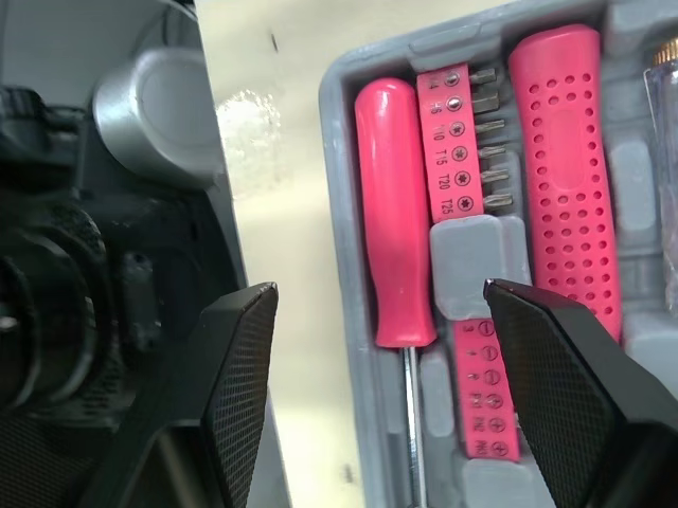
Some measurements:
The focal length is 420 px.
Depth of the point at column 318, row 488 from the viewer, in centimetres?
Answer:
17.7 centimetres
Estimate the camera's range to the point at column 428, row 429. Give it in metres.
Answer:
0.142 metres
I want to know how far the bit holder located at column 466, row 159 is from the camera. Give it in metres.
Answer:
0.127 metres
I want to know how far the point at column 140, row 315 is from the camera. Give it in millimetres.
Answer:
225 millimetres
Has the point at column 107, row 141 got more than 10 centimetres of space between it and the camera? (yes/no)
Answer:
Yes
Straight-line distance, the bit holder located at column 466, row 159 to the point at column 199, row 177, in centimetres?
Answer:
20.7 centimetres
